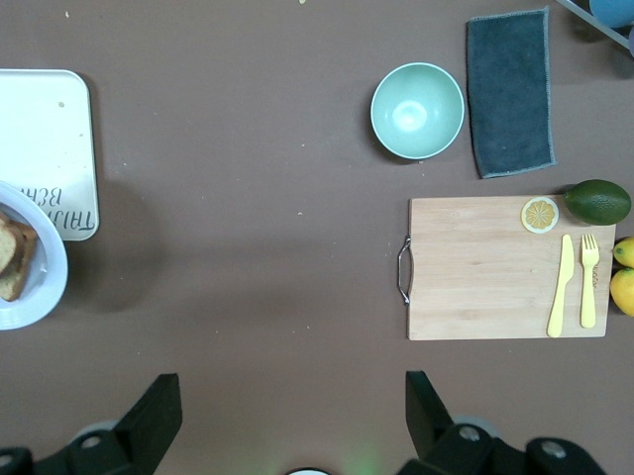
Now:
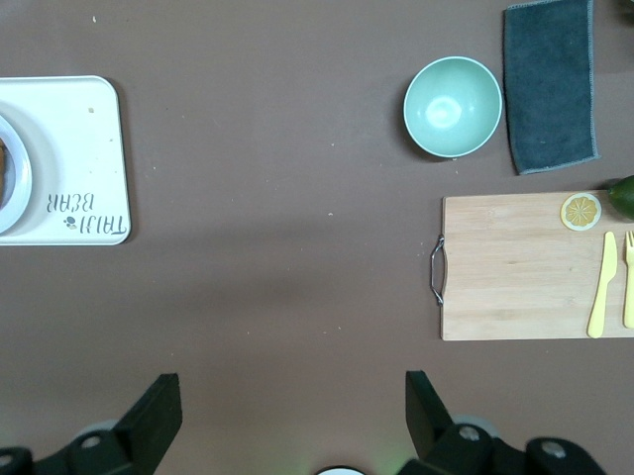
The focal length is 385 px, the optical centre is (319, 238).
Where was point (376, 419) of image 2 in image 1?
[344, 419]
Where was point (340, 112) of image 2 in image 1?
[310, 113]
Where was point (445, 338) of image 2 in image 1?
[411, 338]
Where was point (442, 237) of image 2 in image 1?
[408, 238]
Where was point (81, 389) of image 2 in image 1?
[42, 390]
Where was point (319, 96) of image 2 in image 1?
[290, 97]
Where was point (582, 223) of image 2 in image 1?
[541, 226]
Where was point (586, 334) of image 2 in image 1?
[546, 334]
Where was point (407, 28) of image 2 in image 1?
[376, 35]
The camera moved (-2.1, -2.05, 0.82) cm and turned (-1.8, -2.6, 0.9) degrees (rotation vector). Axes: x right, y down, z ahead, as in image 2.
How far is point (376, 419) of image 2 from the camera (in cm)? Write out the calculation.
In image 1: (344, 419)
Lens distortion: small
Corrected for the turn = (344, 419) rotated by (1.8, 2.6, -0.9) degrees = (364, 405)
Disparity in y = 405 - 419 = -14 px
Pixels from centre = 405 - 238 = 167 px
Depth = (focal length * move down - pixels from centre * move ahead) / disparity = (385 * (-2.05) - 167 * 0.82) / (-14) = (-789.25 - 136.94) / (-14) = -926.19 / (-14) = 66.2 cm
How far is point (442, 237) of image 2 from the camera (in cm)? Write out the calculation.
In image 1: (408, 238)
Lens distortion: small
Corrected for the turn = (408, 238) rotated by (1.8, 2.6, -0.9) degrees = (427, 224)
Disparity in x = 427 - 442 = -15 px
Pixels from centre = 427 - 319 = 108 px
Depth = (focal length * move right - pixels from centre * move ahead) / disparity = (385 * (-2.1) - 108 * 0.82) / (-15) = (-808.5 - 88.56) / (-15) = -897.06 / (-15) = 59.8 cm
